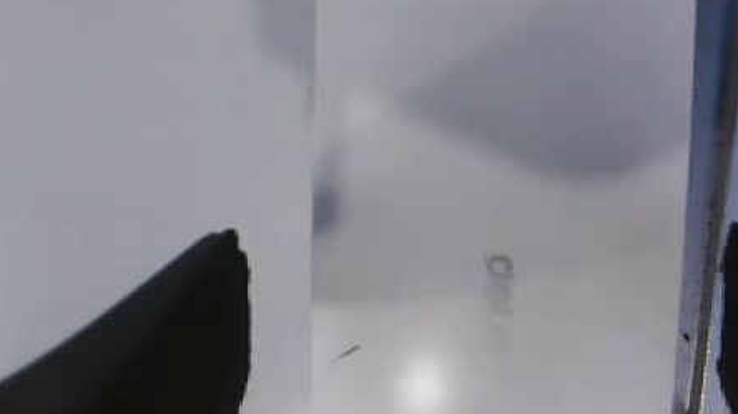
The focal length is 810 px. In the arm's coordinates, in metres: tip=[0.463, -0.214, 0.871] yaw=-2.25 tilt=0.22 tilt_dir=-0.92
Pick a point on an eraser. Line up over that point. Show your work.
Eraser: pixel (504, 238)
Going straight down, the gripper lands at: (476, 241)
Gap right in the image ≈ 0.005 m
Gap up in the image ≈ 0.000 m
Image right, in the arm's axes = (cos(yaw), sin(yaw)) = (cos(-2.25), sin(-2.25)) = (-0.628, -0.778)
Image up, in the arm's axes = (-sin(yaw), cos(yaw)) = (0.778, -0.628)
Move = gap right × image right + gap up × image up = 0.005 × (-0.628, -0.778) + 0.000 × (0.778, -0.628) = (-0.003, -0.004) m
Goal = tip + move = (0.463, -0.214) + (-0.003, -0.004) = (0.460, -0.218) m
Distance to move = √((-0.003)² + (-0.004)²) = 0.005 m
Already lined up (within 0.02 m)? 0.005 < 0.02, so yes
